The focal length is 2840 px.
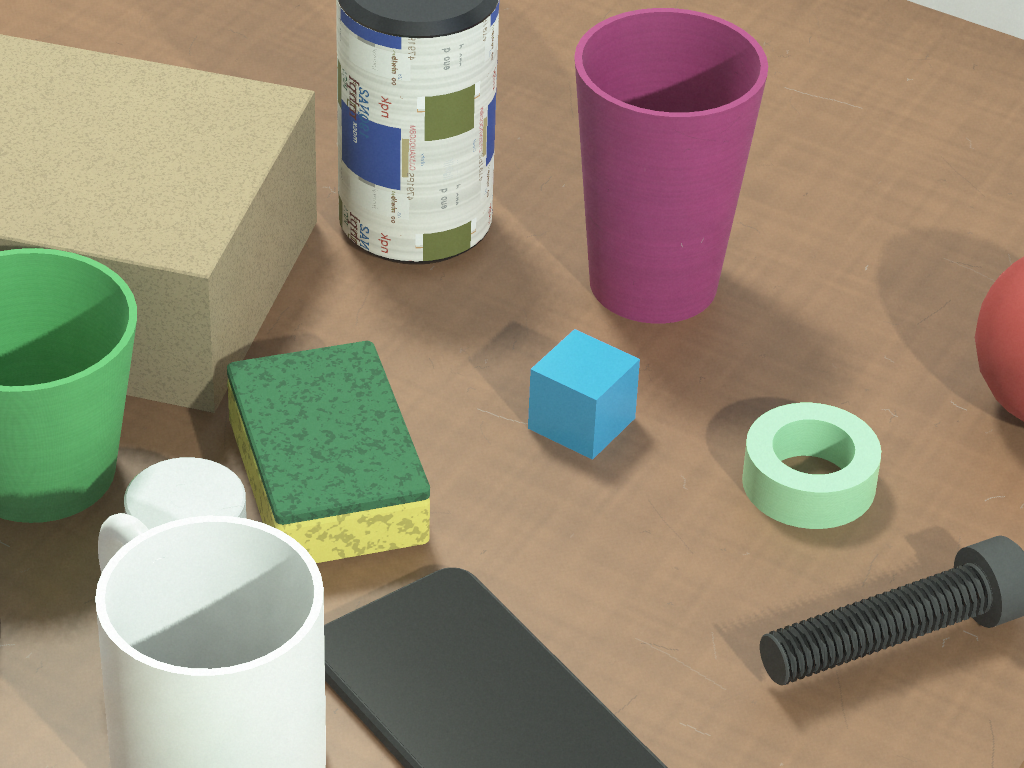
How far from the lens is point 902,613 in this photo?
1022mm

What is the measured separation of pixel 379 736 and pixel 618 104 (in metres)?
0.27

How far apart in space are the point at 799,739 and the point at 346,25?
0.34m

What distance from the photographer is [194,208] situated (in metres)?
1.11

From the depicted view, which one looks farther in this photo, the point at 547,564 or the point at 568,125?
the point at 568,125

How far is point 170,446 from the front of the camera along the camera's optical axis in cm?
111.0

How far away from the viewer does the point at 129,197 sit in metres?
1.12

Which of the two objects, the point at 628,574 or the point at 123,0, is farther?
the point at 123,0

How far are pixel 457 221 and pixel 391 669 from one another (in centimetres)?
24.7

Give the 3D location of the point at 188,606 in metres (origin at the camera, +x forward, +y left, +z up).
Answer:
(0.983, 0.112, -0.077)

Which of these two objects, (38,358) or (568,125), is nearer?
(38,358)

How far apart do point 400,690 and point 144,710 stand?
11.3 cm

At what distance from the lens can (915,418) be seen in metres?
1.14

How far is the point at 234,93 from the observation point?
117.3cm

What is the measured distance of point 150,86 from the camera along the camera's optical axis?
1.18 meters

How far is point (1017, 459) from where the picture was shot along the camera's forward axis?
112.0 centimetres

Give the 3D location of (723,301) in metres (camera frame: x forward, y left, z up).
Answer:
(1.190, -0.089, 0.035)

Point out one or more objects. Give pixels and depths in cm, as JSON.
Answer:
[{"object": "sponge", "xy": [329, 451], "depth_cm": 106.6}, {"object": "can", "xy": [416, 125], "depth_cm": 115.1}]
